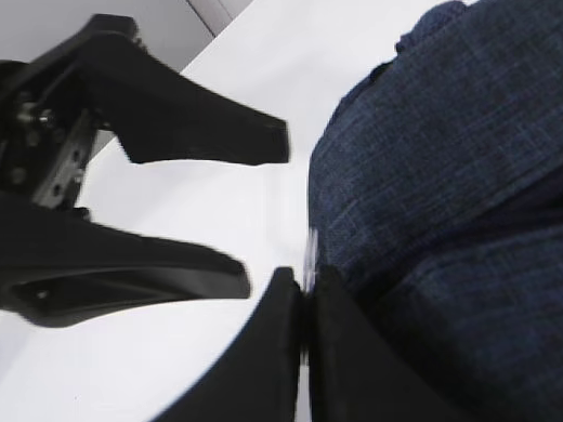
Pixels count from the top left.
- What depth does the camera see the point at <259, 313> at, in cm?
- It's about 9.5 cm away.
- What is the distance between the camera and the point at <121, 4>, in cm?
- 91.5 cm from the camera.
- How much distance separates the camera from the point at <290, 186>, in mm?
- Somewhere near 453 mm.
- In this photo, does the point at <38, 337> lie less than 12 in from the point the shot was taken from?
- nope
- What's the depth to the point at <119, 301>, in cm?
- 16.9 cm from the camera.
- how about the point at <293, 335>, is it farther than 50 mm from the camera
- yep
